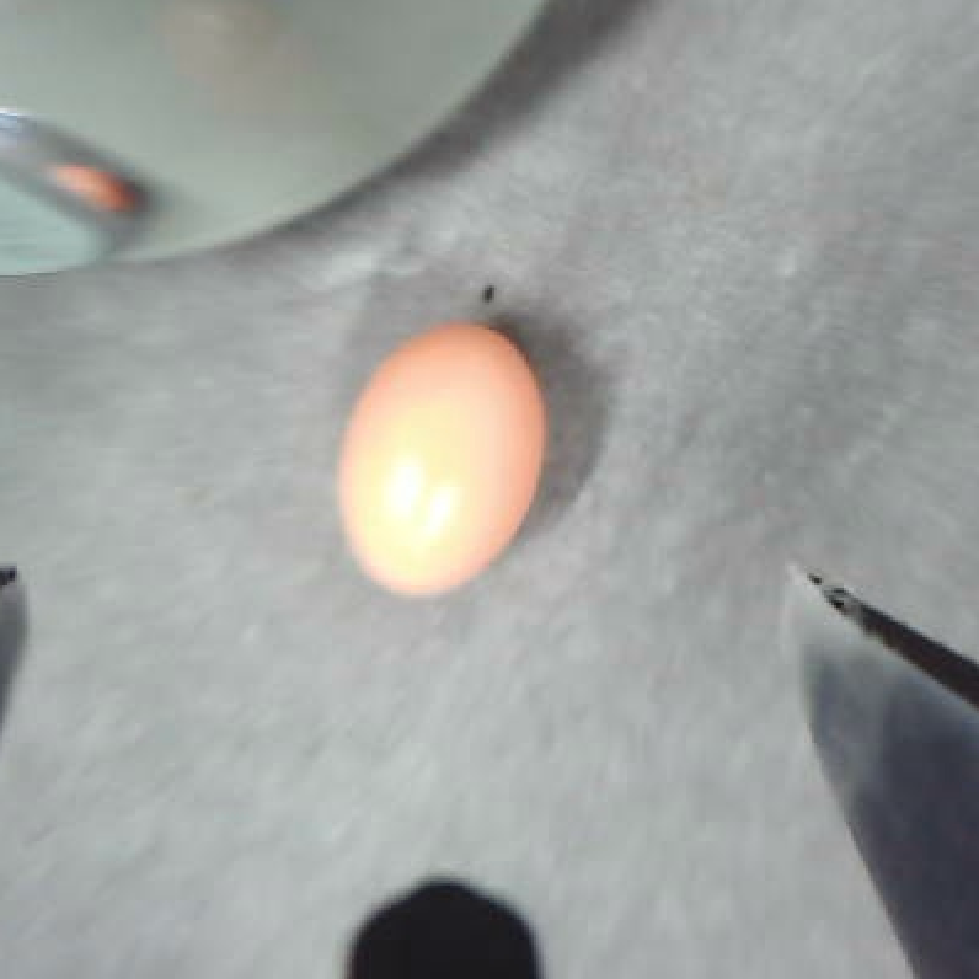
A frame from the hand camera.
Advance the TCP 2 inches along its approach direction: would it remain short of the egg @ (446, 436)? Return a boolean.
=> True
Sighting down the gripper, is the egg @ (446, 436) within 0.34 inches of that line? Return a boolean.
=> False
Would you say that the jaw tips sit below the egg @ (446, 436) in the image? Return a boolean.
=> True
